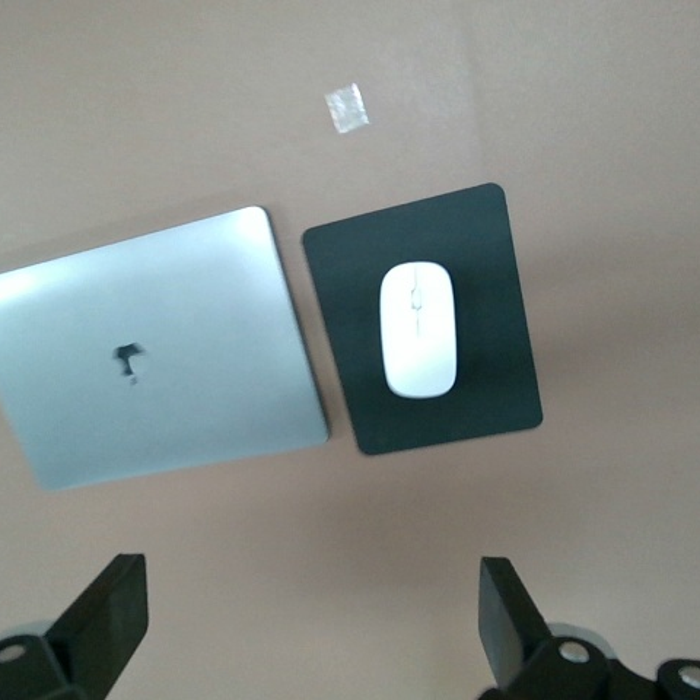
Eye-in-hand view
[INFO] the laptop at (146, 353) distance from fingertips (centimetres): 37.7
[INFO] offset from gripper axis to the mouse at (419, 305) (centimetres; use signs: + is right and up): 6.4, 7.7
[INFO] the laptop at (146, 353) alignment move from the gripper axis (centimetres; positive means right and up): -16.9, 3.5
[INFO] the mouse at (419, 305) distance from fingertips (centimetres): 30.5
